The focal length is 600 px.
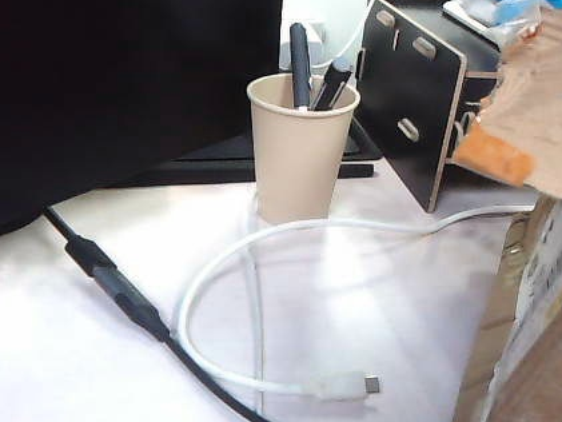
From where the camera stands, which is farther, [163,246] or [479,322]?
[163,246]

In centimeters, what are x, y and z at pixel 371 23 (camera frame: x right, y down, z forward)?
(8.5, -17.6, 56.9)

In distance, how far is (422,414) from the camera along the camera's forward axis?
29.8 cm

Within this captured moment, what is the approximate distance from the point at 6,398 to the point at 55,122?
14.7 centimetres

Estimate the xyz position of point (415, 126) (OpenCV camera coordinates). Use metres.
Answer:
(0.107, -0.067, 0.481)

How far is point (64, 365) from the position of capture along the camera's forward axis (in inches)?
12.21

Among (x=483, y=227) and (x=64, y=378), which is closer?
(x=64, y=378)

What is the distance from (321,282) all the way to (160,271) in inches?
4.00

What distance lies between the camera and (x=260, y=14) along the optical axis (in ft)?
1.35

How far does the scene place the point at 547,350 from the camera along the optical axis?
19.1 centimetres

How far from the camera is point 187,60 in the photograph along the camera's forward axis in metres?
0.39

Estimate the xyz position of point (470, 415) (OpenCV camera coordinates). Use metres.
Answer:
(0.081, 0.088, 0.261)

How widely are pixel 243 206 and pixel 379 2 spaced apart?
240 millimetres

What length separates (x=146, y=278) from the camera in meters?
0.37

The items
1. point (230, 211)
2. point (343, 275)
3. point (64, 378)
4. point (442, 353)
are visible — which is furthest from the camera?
point (230, 211)

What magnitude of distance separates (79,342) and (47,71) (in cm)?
14.5

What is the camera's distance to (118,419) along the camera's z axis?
0.930 ft

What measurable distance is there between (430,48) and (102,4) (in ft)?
0.80

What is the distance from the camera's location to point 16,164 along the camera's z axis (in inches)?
13.12

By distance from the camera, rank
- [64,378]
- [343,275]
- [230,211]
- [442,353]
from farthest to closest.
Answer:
[230,211], [343,275], [442,353], [64,378]

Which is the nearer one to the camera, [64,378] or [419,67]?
[64,378]

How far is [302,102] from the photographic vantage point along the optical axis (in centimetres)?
42.5

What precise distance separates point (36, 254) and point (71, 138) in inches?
3.45
